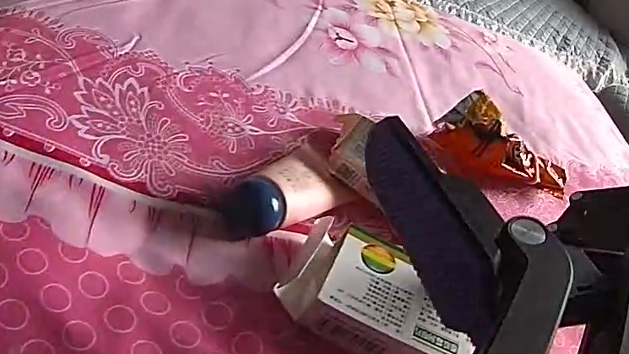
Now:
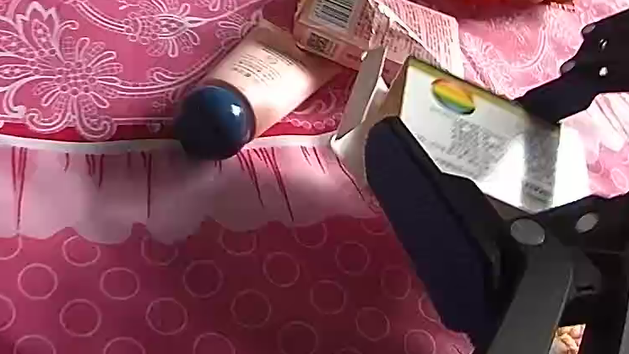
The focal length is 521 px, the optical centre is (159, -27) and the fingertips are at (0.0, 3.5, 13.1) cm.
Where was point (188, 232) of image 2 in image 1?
[214, 281]
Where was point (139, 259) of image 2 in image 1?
[173, 290]
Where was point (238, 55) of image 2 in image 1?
[283, 164]
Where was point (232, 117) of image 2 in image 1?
[270, 207]
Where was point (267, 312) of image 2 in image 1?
[258, 351]
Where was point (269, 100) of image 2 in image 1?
[300, 202]
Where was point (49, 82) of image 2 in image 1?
[132, 143]
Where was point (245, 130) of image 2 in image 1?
[277, 219]
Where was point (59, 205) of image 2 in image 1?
[121, 236]
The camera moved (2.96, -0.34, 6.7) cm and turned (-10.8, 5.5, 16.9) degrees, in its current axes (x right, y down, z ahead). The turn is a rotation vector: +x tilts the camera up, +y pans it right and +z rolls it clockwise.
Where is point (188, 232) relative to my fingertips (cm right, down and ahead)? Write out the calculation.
Match in image 1: (214, 281)
Lens distortion: too large to triangulate
Estimated depth ≈ 17.9 cm
Right of the camera ≈ 1.1 cm
Down from the camera ≈ 9.8 cm
Offset = (right, down, depth) - fingertips = (1.1, 9.8, 17.9) - (0.0, 3.5, 13.1) = (1.1, 6.3, 4.8) cm
If I closed now, would that point be between the fingertips? no
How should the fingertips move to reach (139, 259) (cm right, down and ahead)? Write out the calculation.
Match in image 1: (173, 290)
Lens distortion: too large to triangulate
Estimated depth ≈ 16.9 cm
Right of the camera ≈ -0.7 cm
Down from the camera ≈ 10.4 cm
Offset = (right, down, depth) - fingertips = (-0.7, 10.4, 16.9) - (0.0, 3.5, 13.1) = (-0.7, 6.9, 3.8) cm
If I closed now, would that point be between the fingertips? no
